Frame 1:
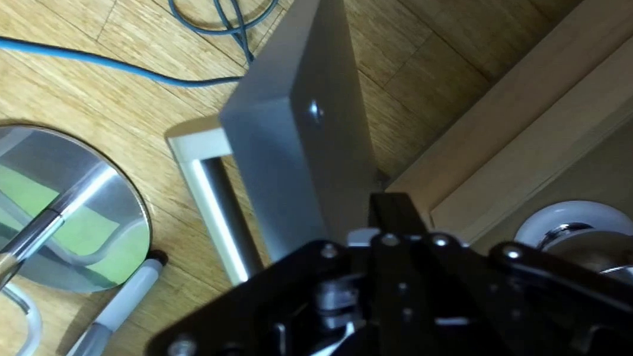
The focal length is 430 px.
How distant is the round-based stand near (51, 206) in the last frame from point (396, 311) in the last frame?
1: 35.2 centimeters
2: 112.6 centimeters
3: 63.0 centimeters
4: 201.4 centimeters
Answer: 2
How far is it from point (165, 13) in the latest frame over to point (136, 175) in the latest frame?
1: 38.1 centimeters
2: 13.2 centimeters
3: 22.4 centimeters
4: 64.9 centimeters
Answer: 1
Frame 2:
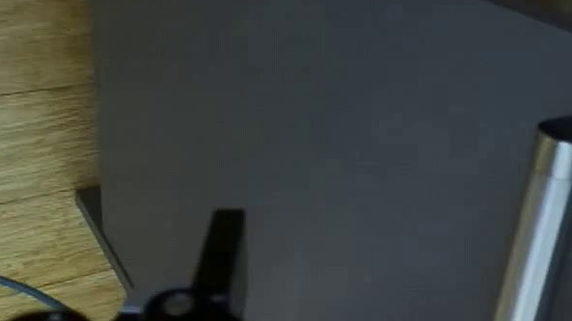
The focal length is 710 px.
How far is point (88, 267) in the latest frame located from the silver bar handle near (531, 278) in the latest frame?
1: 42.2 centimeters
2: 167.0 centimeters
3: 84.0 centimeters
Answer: 3
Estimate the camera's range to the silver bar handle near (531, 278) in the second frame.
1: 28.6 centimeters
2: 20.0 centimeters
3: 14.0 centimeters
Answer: 2
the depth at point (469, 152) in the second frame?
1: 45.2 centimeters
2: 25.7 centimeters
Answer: 2
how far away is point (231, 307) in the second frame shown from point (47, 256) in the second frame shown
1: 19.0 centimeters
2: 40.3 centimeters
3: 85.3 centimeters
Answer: 3
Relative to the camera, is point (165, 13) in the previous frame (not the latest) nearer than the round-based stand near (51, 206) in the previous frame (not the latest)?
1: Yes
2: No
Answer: 1
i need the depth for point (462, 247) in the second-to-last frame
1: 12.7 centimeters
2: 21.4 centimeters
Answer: 1
